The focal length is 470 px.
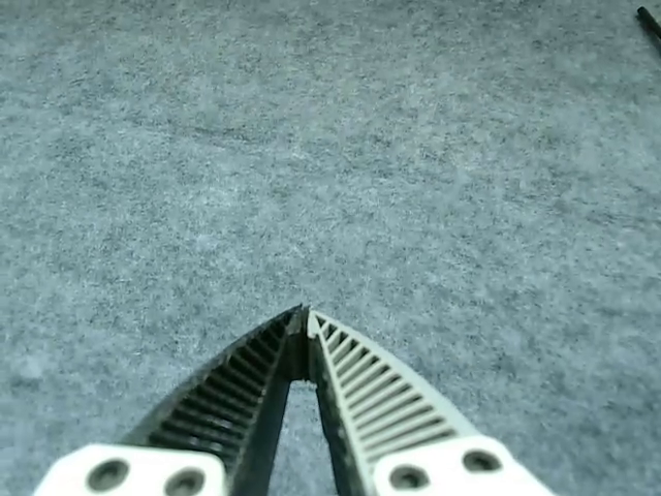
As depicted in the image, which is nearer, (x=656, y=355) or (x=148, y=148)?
(x=656, y=355)

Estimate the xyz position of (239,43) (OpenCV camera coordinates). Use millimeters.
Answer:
(-47, -104, 239)

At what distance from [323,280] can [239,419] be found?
0.314ft

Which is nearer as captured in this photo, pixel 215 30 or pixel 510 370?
pixel 510 370

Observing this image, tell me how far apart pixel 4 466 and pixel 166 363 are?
63 millimetres

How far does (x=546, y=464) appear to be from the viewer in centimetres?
14.8

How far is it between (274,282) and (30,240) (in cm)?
10.7

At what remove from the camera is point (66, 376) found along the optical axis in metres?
0.171

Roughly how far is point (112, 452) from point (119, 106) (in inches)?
7.67

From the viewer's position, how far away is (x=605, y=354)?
161mm

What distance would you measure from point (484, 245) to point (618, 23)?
0.141 meters

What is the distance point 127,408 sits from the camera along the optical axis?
16.5cm

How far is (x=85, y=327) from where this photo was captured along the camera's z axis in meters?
0.179

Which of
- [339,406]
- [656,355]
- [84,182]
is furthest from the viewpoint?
[84,182]

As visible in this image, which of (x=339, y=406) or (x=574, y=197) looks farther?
(x=574, y=197)

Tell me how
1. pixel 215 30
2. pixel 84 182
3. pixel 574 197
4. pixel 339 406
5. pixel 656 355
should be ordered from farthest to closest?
pixel 215 30
pixel 84 182
pixel 574 197
pixel 656 355
pixel 339 406

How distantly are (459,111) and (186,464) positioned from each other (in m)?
0.186

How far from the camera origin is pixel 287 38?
0.781 feet

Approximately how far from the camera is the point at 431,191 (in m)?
0.193

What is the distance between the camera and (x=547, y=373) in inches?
6.29

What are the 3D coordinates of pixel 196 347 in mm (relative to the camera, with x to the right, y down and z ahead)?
(-49, 37, 172)

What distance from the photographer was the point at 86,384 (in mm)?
170

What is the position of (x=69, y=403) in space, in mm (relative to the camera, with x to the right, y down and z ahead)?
(-93, 56, 167)
